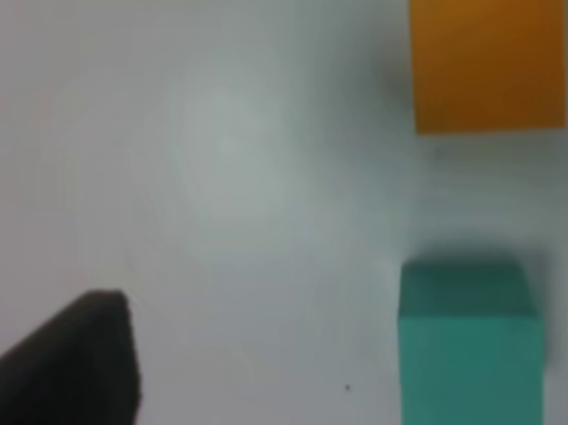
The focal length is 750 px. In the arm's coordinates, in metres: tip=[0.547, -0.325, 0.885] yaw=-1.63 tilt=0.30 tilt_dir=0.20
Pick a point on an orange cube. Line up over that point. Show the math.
Orange cube: pixel (488, 52)
Where the gripper would land: (397, 181)
Offset right in the image ≈ 0.024 m
Offset up in the image ≈ 0.041 m
Image right, in the arm's axes = (cos(yaw), sin(yaw)) = (cos(-1.63), sin(-1.63)) = (-0.059, -0.998)
Image up, in the arm's axes = (-sin(yaw), cos(yaw)) = (0.998, -0.059)
Move = offset right × image right + offset up × image up = 0.024 × (-0.059, -0.998) + 0.041 × (0.998, -0.059) = (0.040, -0.026) m
Goal = tip + move = (0.547, -0.325) + (0.040, -0.026) = (0.587, -0.351) m
Distance to move = √(0.040² + (-0.026)²) = 0.048 m
Lined up already (within 0.02 m)? 0.048 ≥ 0.02, so no
